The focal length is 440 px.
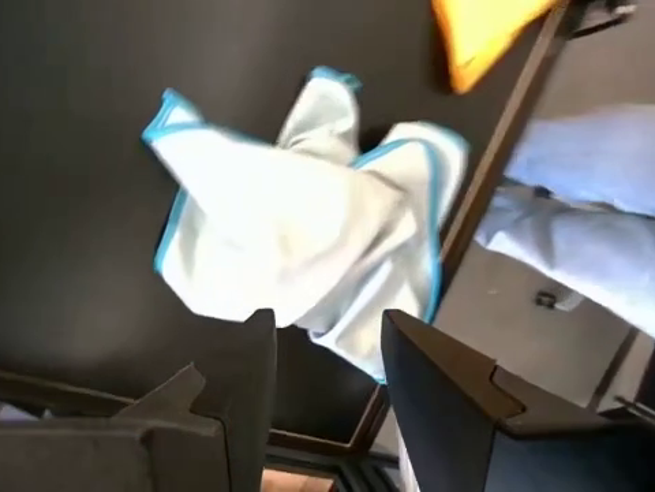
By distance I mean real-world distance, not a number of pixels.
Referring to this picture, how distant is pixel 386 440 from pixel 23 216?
328mm

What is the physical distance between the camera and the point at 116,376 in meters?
0.291

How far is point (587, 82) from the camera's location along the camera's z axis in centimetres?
142.9

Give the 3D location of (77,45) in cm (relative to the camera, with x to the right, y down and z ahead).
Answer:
(-14.1, -11.2, 23.6)

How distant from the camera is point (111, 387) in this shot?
292 millimetres

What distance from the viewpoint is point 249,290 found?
0.895 ft

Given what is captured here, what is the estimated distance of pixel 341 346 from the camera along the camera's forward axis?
323 millimetres

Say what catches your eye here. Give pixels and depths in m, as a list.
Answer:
- pale blue towel (287, 233): 0.260 m

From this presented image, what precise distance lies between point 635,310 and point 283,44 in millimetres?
556

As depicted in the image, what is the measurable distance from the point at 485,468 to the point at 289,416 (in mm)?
319

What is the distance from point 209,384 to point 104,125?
9.34 inches

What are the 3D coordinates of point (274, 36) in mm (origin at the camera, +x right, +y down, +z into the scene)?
(-34, -133, 279)

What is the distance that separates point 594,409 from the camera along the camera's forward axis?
169.7 cm

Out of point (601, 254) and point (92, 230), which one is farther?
point (601, 254)

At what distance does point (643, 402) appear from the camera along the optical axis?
63.31 inches

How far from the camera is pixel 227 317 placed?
0.284m

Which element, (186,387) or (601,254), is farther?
(601,254)

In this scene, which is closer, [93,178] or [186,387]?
[186,387]
